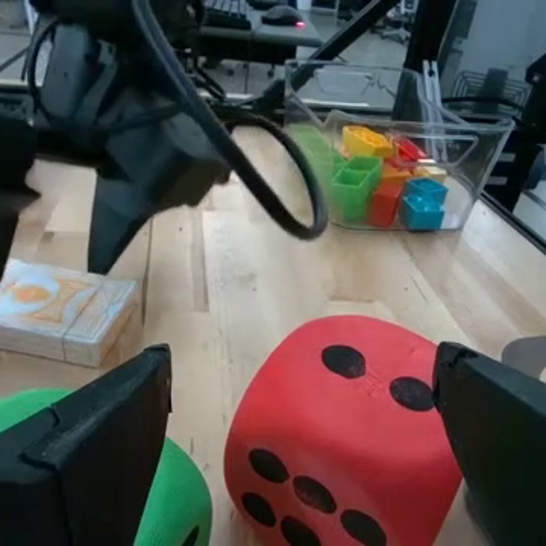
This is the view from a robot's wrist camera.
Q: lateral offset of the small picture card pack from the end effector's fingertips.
left 0.142 m
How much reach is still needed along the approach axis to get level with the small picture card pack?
about 0.177 m
